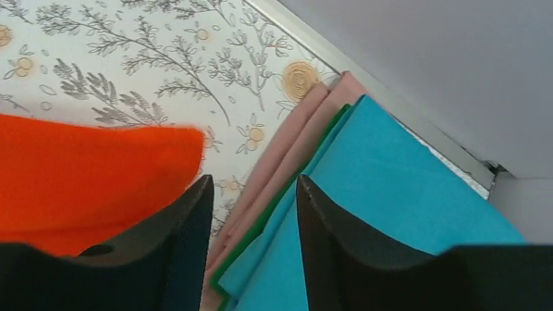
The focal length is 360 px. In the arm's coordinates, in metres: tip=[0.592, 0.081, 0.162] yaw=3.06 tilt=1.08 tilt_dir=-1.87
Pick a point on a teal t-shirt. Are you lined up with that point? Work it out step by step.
Teal t-shirt: pixel (397, 187)
Going straight down, the gripper lands at: (187, 189)
Gap right in the picture ≈ 0.138 m
Gap up in the picture ≈ 0.000 m
Picture right, in the arm's axes = (cos(yaw), sin(yaw)) = (cos(3.06), sin(3.06)) = (-0.997, 0.082)
Picture up, in the arm's axes = (-sin(yaw), cos(yaw)) = (-0.082, -0.997)
Move = gap right × picture right + gap up × picture up = 0.138 × (-0.997, 0.082) + 0.000 × (-0.082, -0.997) = (-0.138, 0.011) m
New position = tip + move = (0.592, 0.081) + (-0.138, 0.011) = (0.454, 0.092) m
Distance to move = √((-0.138)² + 0.011²) = 0.138 m
Lined up (within 0.02 m)? 0.138 ≥ 0.02, so no
